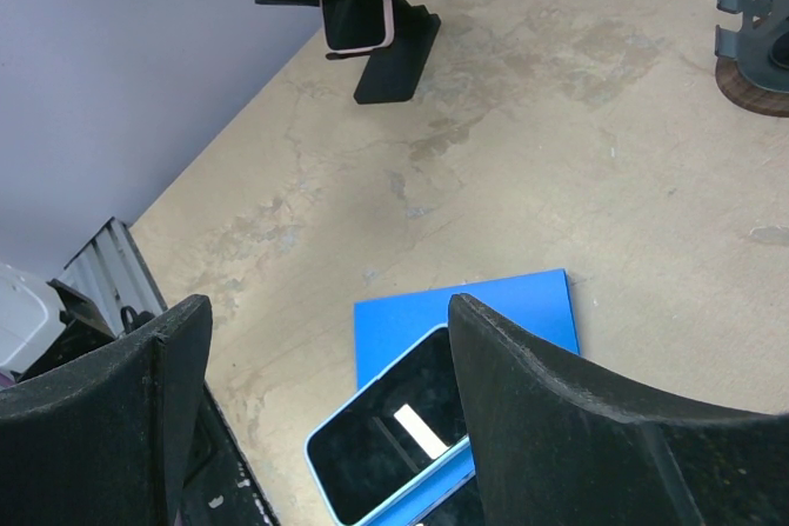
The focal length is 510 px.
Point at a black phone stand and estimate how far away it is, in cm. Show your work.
Location: (393, 72)
Opposite edges: (356, 89), (434, 14)
Span in pixels = sqrt((434 - 356)^2 + (89 - 14)^2) = 108 px
Actual span ≈ 11.5 cm
Depth = focal length * actual span / span in pixels = 510 * 11.5 / 108 = 54.3 cm
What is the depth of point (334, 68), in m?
0.608
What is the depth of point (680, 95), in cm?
37.8
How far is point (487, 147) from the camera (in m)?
0.444
